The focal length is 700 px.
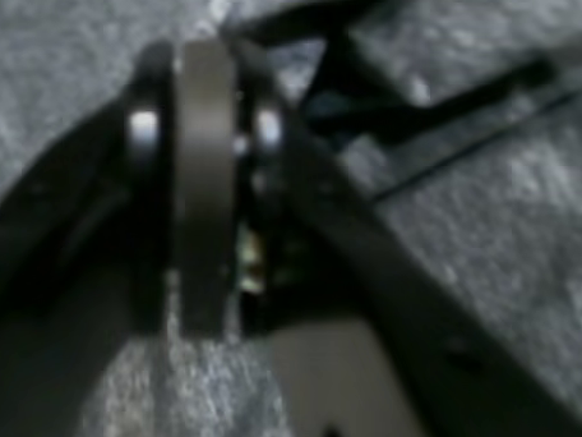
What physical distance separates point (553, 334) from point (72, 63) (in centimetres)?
16.4

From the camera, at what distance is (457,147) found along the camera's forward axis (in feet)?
0.56

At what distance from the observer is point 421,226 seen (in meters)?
0.18

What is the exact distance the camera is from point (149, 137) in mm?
95

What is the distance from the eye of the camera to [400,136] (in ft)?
0.57

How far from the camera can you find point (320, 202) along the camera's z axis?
87mm

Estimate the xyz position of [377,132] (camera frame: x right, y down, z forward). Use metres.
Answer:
(0.021, -0.022, 0.175)

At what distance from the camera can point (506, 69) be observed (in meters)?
0.16

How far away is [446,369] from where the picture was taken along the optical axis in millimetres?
67

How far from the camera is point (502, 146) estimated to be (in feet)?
0.54

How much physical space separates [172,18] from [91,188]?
0.13 meters

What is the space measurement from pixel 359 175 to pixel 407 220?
1.6 cm

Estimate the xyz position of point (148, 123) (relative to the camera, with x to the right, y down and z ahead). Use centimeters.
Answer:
(-2.0, -1.3, 9.5)

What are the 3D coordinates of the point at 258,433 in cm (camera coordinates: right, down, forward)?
(-1.0, 6.0, 20.6)

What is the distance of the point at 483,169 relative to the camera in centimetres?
16.8
